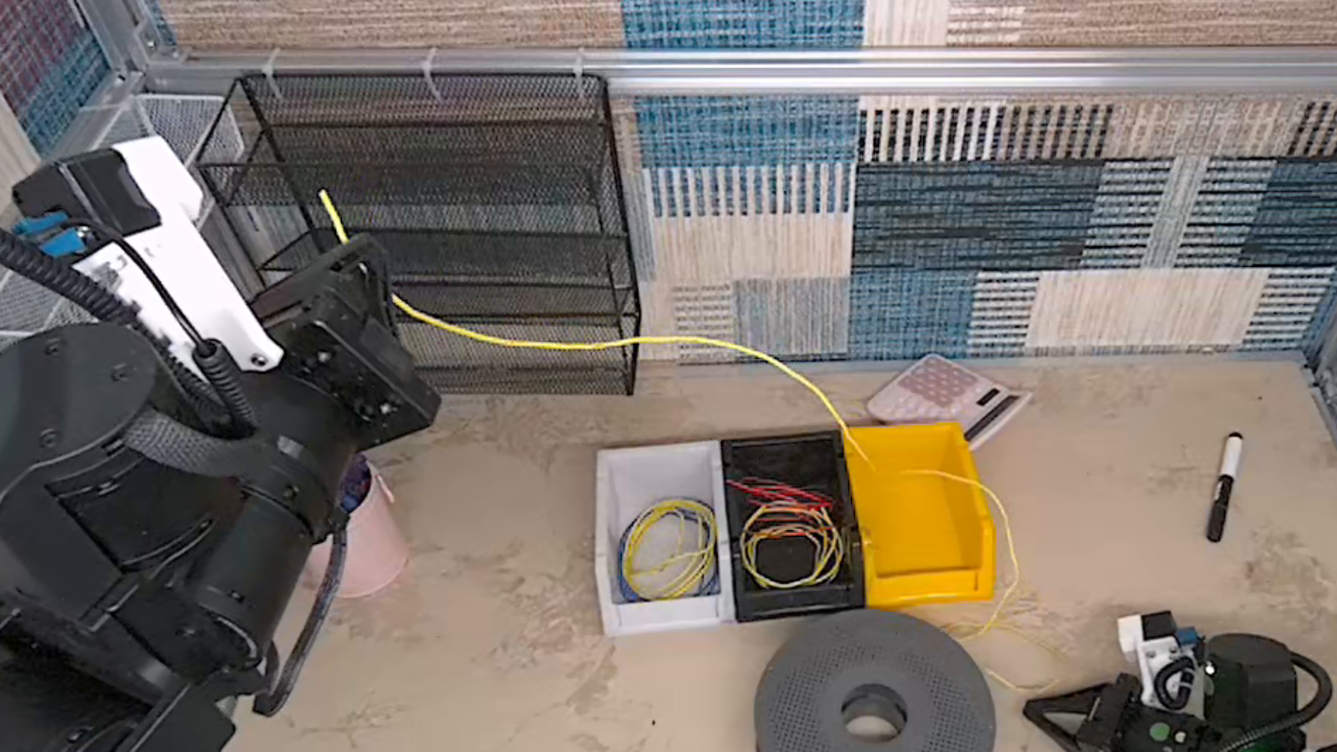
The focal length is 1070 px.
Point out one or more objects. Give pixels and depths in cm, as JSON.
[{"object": "blue cable in white bin", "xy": [669, 549], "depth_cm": 101.6}, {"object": "white plastic bin", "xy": [662, 539], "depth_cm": 106.5}, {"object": "yellow cable in white bin", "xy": [670, 546], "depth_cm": 101.8}, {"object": "black plastic bin", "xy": [789, 501], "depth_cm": 101.6}, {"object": "yellow plastic bin", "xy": [916, 551], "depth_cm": 107.8}, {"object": "yellow cable in black bin", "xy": [828, 544], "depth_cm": 103.3}]
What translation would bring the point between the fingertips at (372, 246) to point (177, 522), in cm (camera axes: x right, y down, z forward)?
0.4, 11.9, -16.7
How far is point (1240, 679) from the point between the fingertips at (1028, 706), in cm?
20.6
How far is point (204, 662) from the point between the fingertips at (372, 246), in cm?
20.8
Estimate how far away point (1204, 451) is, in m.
1.160
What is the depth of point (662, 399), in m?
1.226
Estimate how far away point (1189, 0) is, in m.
0.956
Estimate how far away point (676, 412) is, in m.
1.201
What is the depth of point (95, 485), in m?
0.299
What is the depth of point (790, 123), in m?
1.051
